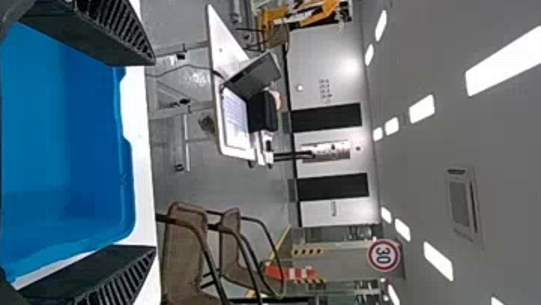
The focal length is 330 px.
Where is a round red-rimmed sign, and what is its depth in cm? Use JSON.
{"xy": [385, 256], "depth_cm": 475.3}
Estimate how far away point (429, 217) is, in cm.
544.1
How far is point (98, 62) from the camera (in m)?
0.412
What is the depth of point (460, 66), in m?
3.824
